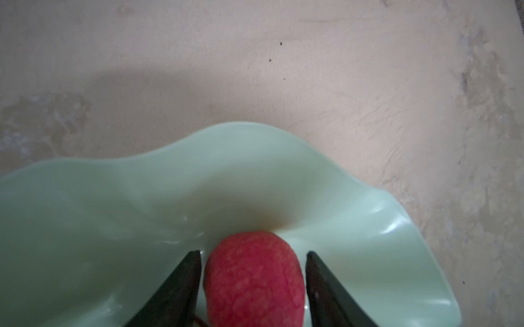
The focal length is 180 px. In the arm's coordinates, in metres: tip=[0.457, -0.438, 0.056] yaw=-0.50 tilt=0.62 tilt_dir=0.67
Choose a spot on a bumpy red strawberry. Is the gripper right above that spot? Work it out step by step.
Bumpy red strawberry: pixel (254, 282)
Spot straight below the gripper: (251, 264)
Gap right in the image ≈ -0.005 m
Gap up in the image ≈ 0.003 m
Image right, in the arm's axes = (cos(yaw), sin(yaw)) = (cos(-0.50), sin(-0.50)) = (0.878, -0.479)
Image up, in the arm's axes = (-sin(yaw), cos(yaw)) = (0.479, 0.878)
Move = gap right × image right + gap up × image up = -0.005 × (0.878, -0.479) + 0.003 × (0.479, 0.878) = (-0.003, 0.005) m
Target = tip + move = (0.457, -0.438) + (-0.003, 0.005) = (0.454, -0.433) m
Distance to move = √((-0.003)² + 0.005²) = 0.006 m
Lined up (within 0.02 m)? 0.006 < 0.02, so yes
